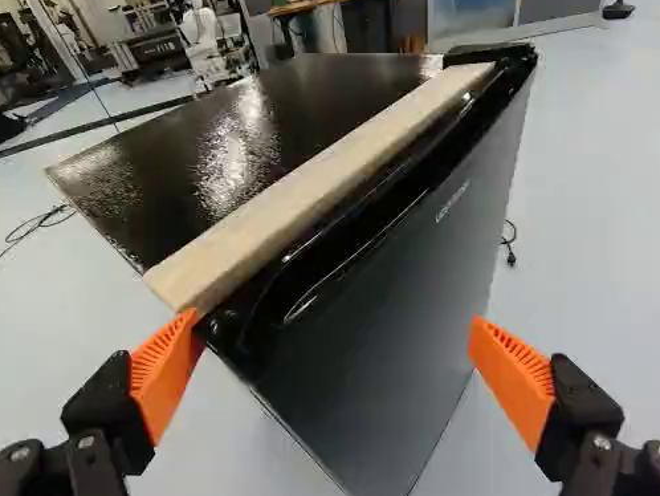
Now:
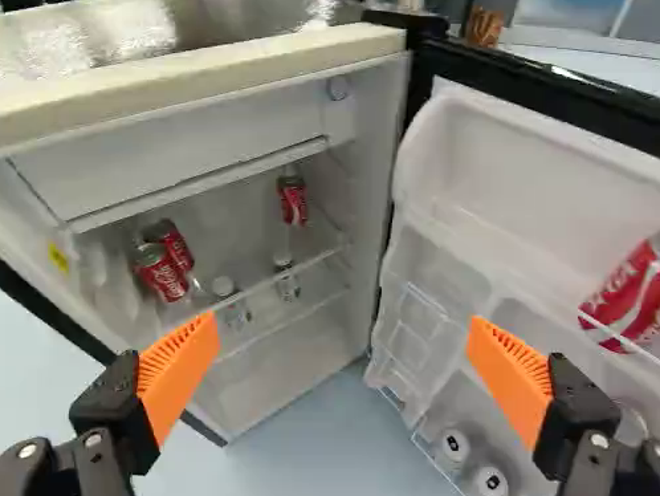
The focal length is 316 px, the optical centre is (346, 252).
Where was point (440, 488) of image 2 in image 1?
hidden
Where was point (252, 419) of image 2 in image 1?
hidden
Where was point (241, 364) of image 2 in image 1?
hidden
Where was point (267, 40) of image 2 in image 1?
[405, 104]
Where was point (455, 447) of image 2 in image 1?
hidden
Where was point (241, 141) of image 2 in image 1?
hidden
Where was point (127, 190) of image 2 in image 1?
hidden
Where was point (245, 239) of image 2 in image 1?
hidden
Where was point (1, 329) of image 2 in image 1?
hidden
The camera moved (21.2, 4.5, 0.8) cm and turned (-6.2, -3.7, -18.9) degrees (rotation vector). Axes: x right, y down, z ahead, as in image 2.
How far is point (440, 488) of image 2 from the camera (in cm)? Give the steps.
Same point in image 1: hidden, so can't triangulate
Depth by eye ≈ 71.0 cm
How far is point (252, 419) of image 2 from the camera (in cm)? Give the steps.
Same point in image 1: hidden, so can't triangulate
Depth by eye ≈ 78.0 cm
